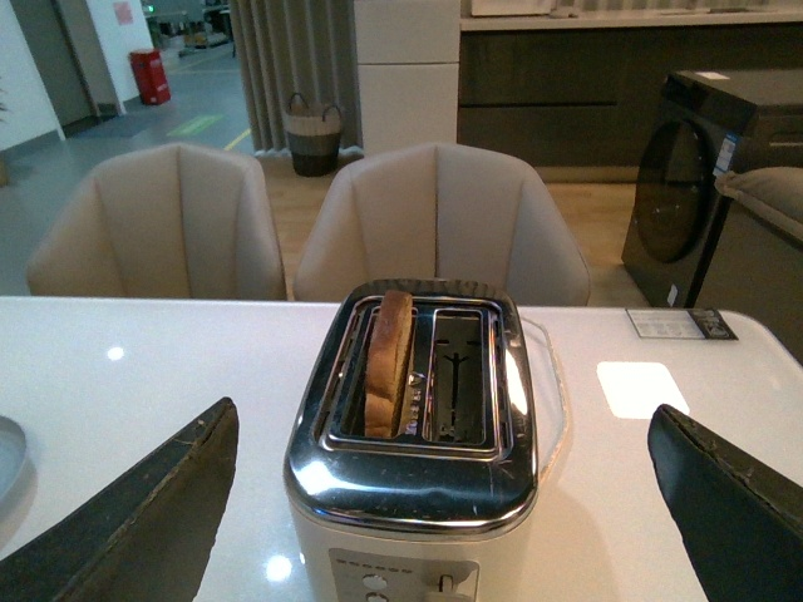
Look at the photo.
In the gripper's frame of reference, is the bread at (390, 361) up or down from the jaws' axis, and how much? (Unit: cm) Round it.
You'd move 11 cm down.
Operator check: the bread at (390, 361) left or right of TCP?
For the bread at (390, 361), it's left.
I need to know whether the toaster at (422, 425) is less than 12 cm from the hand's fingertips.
no
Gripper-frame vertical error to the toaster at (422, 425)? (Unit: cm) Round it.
Shift 14 cm down.
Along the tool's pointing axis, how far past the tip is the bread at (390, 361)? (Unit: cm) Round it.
That'd be 17 cm.
